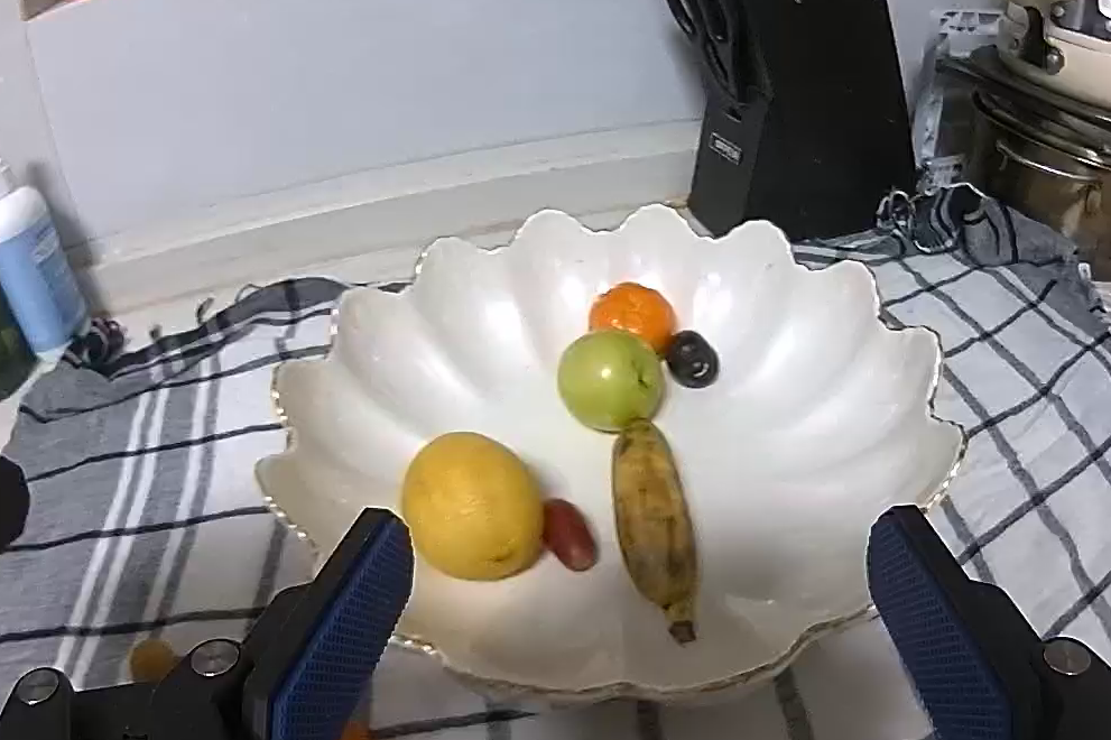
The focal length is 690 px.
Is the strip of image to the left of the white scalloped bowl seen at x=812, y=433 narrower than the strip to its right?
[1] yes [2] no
2
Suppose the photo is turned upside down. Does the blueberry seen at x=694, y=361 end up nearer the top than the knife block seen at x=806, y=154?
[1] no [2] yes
2
